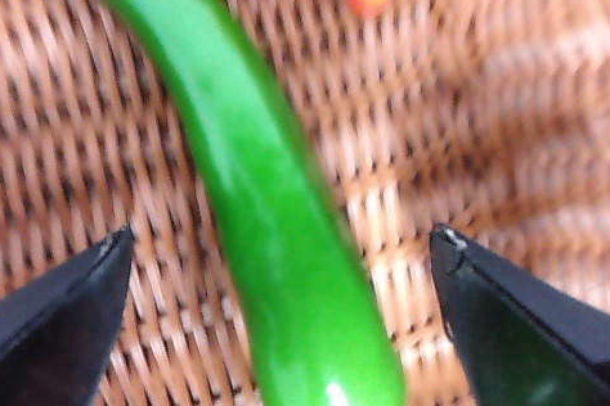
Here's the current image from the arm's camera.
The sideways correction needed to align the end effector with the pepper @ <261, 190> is 0.5 cm to the left.
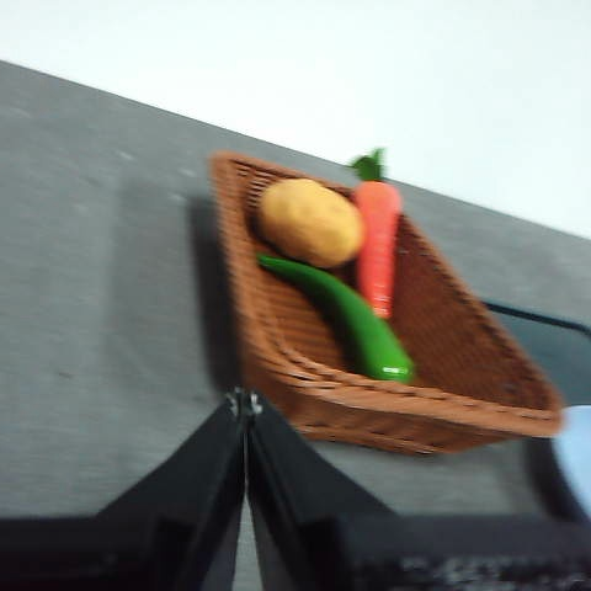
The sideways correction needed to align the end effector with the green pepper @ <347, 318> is 6.9 cm to the right.
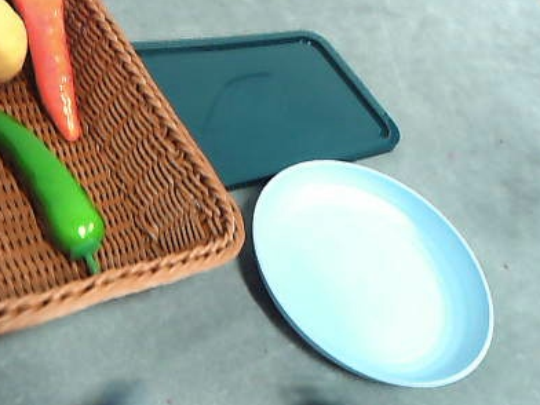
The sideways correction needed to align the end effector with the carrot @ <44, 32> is 11.7 cm to the left.
